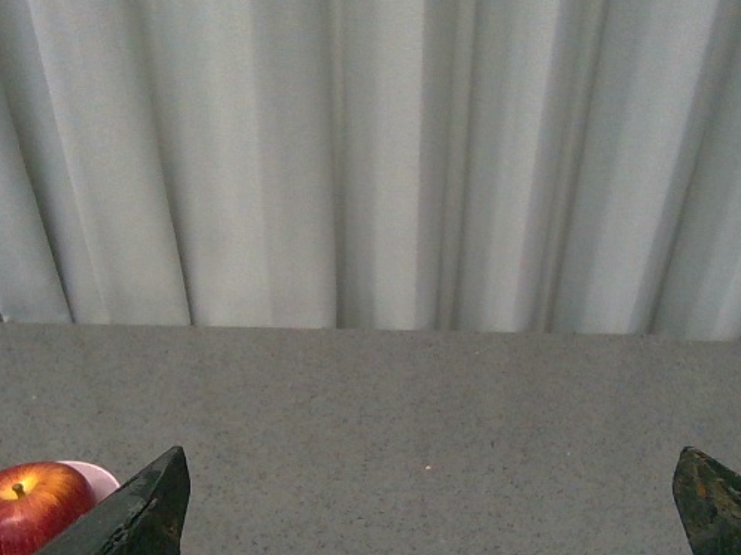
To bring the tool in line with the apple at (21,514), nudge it left.
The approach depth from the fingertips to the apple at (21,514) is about 17.3 centimeters.
